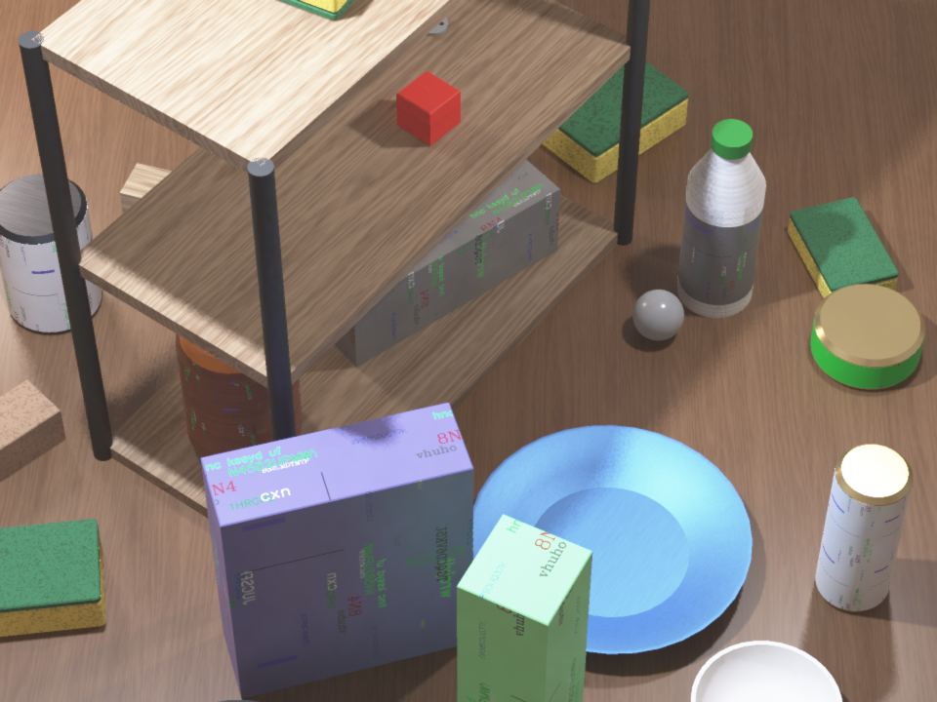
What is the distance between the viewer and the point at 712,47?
85.55 inches

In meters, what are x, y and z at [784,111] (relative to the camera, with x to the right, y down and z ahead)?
(0.268, -0.203, 2.121)

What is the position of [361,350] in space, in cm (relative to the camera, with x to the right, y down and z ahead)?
(-8.2, 0.0, 190.8)

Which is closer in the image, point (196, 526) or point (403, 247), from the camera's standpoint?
point (403, 247)

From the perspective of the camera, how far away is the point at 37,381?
1925 mm

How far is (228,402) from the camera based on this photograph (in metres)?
1.787

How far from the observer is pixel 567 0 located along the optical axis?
2.212m

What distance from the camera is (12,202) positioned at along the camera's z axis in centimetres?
189.7

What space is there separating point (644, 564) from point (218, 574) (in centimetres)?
31.8

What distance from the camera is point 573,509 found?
184.0 cm

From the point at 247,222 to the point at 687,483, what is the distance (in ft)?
1.252

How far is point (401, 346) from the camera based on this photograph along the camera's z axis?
1932 mm

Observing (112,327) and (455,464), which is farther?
(112,327)

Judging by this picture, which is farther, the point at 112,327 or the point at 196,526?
the point at 112,327

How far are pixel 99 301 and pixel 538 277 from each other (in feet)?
1.138

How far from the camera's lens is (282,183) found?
1.764m

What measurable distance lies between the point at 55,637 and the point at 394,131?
43.5cm

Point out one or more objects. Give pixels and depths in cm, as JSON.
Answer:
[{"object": "can", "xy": [37, 254], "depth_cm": 188.4}]
